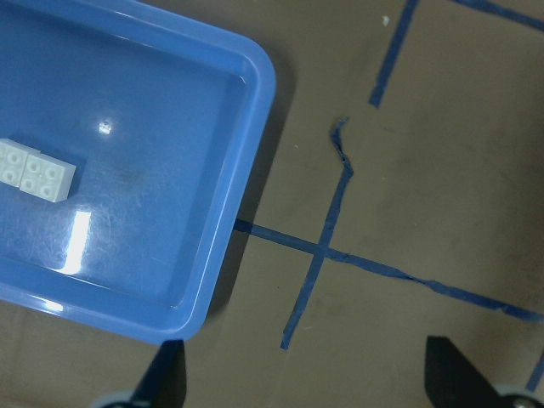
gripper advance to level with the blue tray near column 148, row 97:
19.2 centimeters
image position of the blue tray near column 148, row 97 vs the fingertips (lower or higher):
higher
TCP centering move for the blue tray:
11.9 centimeters to the left, 12.8 centimeters up
